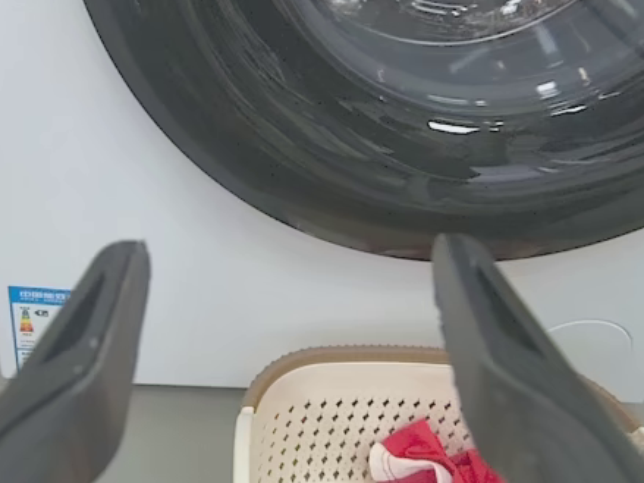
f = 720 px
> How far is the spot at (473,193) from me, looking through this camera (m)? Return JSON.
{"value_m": 0.508}
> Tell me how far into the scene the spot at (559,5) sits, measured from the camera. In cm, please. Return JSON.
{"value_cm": 48.0}
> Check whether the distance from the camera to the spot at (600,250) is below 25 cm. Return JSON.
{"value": false}
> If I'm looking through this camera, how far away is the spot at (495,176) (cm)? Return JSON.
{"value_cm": 50.5}
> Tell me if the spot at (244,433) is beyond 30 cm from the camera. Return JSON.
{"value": true}
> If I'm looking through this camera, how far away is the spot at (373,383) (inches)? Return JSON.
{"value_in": 23.0}
